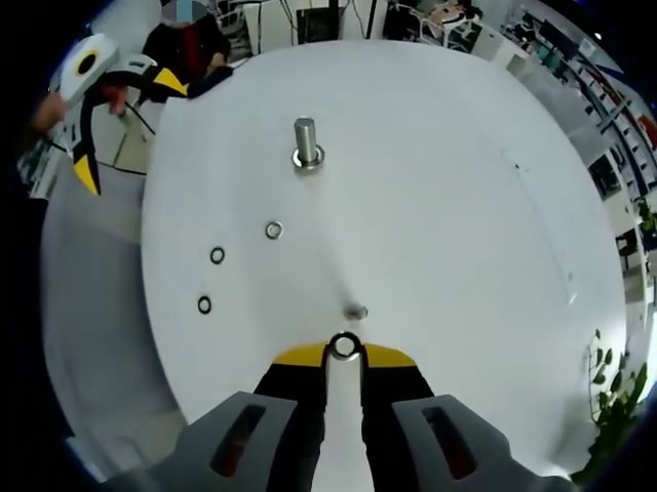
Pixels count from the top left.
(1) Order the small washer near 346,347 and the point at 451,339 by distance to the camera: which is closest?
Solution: I'd say the small washer near 346,347.
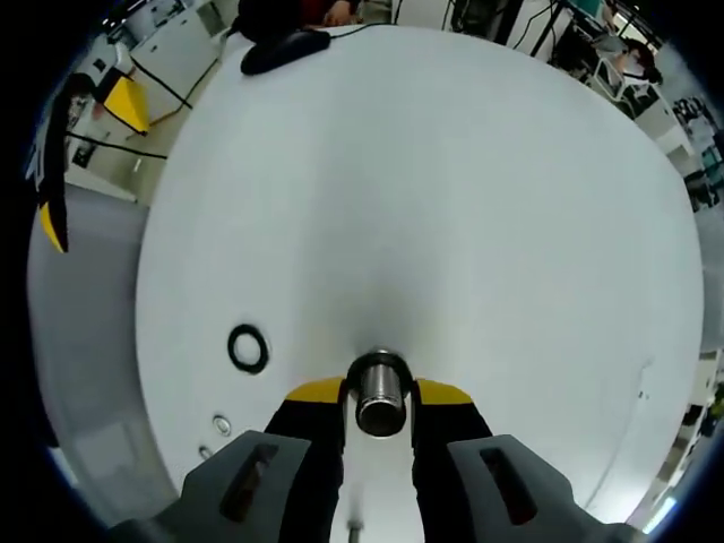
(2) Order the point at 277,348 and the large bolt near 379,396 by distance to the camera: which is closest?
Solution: I'd say the large bolt near 379,396.
